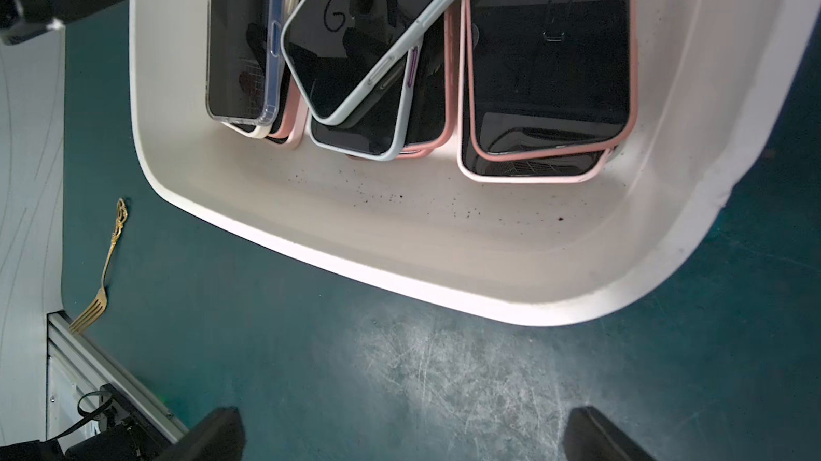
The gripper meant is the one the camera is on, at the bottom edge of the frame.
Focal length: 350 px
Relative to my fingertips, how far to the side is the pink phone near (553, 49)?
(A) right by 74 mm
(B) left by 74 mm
A
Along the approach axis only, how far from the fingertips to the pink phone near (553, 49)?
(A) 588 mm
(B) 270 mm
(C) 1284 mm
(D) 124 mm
D
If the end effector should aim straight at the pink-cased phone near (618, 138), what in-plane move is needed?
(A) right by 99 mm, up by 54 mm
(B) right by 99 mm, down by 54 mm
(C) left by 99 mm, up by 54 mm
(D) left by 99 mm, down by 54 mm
A
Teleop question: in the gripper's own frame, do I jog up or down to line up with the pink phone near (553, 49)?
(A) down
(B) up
B
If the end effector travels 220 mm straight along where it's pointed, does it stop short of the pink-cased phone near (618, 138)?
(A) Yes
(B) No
B
